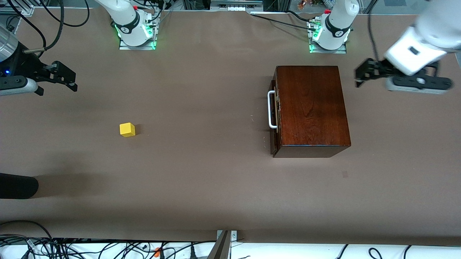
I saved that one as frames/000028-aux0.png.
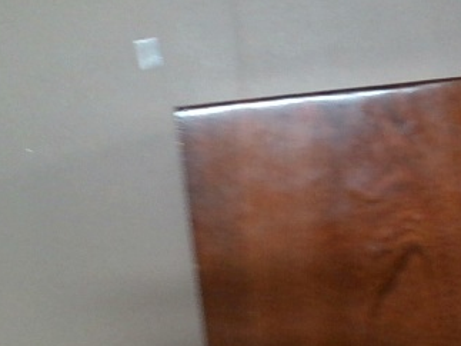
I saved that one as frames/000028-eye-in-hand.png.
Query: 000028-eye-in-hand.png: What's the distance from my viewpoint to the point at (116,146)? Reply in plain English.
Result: The distance between the lens and the point at (116,146) is 60.7 cm.
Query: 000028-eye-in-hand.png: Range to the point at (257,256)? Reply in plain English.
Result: Along the camera's viewing axis, the point at (257,256) is 39.0 cm out.
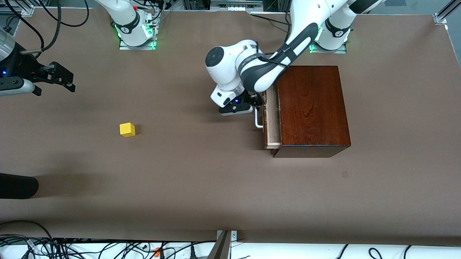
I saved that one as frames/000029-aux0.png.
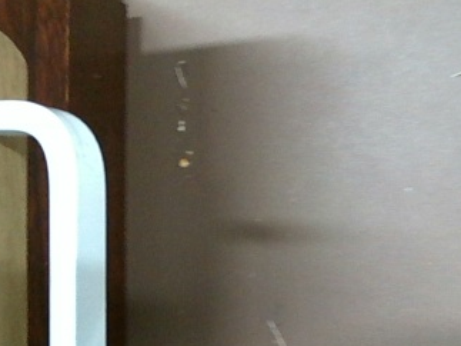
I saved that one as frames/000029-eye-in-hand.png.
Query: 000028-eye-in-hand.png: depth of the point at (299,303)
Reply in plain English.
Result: The point at (299,303) lies at roughly 38.9 cm from the camera.
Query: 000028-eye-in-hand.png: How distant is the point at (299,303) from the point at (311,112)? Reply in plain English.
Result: The 3D distance between the point at (311,112) and the point at (299,303) comes to 13.5 cm.
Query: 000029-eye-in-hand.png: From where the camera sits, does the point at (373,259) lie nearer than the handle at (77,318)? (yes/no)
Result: no
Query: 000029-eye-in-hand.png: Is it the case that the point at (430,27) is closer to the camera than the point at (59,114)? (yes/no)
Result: no
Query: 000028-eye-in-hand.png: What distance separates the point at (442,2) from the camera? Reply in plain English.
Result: From where the picture was taken, the point at (442,2) is about 57.1 cm away.
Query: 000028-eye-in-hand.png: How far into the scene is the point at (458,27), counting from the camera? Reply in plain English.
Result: The point at (458,27) lies at roughly 57.1 cm from the camera.
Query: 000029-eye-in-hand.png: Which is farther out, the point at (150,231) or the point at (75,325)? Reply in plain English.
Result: Between the point at (150,231) and the point at (75,325), the object deeper in the scene is the point at (150,231).
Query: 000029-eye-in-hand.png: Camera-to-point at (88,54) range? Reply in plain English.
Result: The estimated depth of the point at (88,54) from the camera is 27.1 cm.
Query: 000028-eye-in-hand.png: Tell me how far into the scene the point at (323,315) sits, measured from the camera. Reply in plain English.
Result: The point at (323,315) has a depth from the camera of 38.8 cm.
